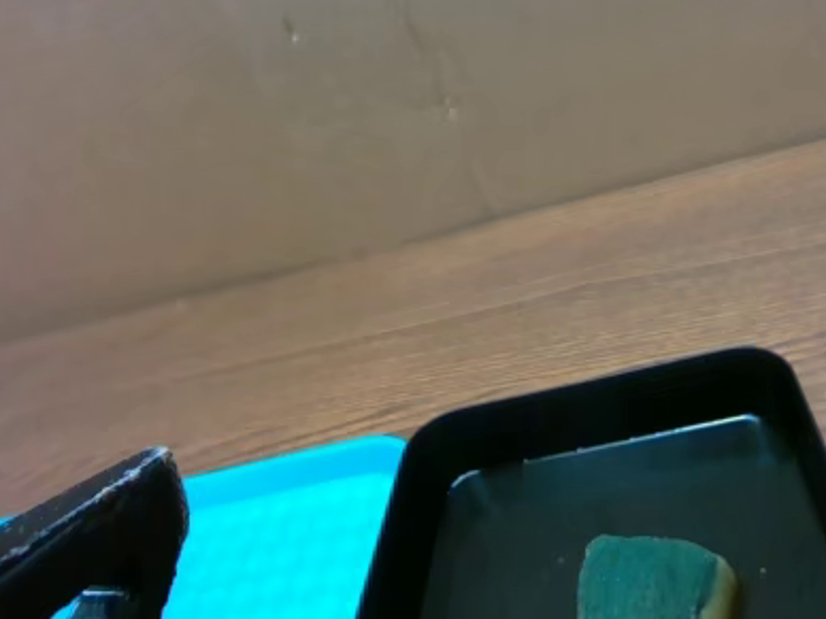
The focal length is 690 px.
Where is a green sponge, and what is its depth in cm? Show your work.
Pixel: (652, 577)
Edges: (580, 577), (735, 577)
Size in the image = 735 - 580 = 155 px
True size ~ 5.5 cm
Depth = focal length * true size / size in the image = 690 * 5.5 / 155 = 24.5 cm
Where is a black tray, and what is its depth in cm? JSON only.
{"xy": [671, 449], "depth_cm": 33.3}
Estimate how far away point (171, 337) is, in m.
0.689
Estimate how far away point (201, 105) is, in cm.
64.3
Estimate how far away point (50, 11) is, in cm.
61.7
